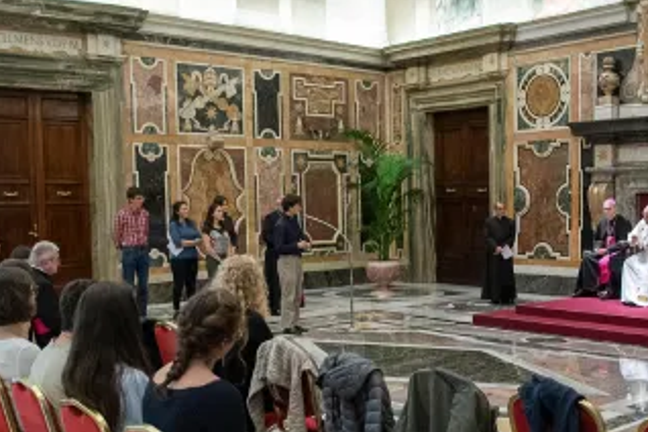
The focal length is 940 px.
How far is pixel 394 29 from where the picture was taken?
15.0 meters

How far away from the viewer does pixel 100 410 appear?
10.3 feet

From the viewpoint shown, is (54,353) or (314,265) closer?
(54,353)

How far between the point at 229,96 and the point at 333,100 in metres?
1.89

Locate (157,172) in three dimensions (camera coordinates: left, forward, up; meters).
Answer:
(2.13, 12.38, 0.55)

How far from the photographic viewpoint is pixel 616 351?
319 inches

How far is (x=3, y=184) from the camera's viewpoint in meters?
11.5

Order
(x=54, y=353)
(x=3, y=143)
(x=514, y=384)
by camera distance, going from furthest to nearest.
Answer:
(x=3, y=143), (x=514, y=384), (x=54, y=353)

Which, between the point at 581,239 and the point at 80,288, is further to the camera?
the point at 581,239

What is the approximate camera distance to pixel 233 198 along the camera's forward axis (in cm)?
1312

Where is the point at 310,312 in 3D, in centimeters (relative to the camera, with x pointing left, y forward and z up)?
(15, 1125, -116)

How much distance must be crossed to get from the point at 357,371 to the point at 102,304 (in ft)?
3.13

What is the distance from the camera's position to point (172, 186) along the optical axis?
1251cm

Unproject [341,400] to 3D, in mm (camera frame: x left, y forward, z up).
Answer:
(-66, 3538, -699)

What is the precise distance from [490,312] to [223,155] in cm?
441

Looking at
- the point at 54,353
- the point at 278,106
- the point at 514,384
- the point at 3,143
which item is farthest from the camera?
the point at 278,106

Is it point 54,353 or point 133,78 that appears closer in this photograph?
point 54,353

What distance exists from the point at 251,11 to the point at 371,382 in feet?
34.5

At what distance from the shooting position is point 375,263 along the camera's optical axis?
1329cm

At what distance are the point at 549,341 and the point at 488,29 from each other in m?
5.71

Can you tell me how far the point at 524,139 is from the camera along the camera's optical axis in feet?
42.7

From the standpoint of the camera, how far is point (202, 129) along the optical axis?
12.8 meters

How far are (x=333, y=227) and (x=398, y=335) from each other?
521 cm
